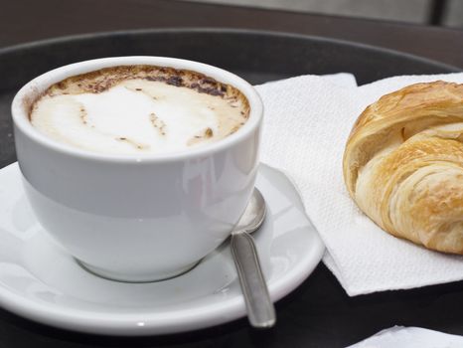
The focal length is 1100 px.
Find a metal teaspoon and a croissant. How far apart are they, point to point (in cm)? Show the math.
Metal teaspoon: pixel (252, 264), depth ≈ 44.9 cm
Croissant: pixel (428, 164), depth ≈ 48.2 cm
Gap across the image ≈ 8.7 cm
Depth gap = 48.2 - 44.9 = 3.3 cm
Straight-line distance = sqrt(gap across the image^2 + depth gap^2) = sqrt(8.7^2 + 3.3^2) = 9.3 cm
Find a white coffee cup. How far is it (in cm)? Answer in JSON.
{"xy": [137, 188], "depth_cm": 41.9}
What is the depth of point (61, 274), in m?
0.454
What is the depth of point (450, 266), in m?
0.463
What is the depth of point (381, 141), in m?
0.517
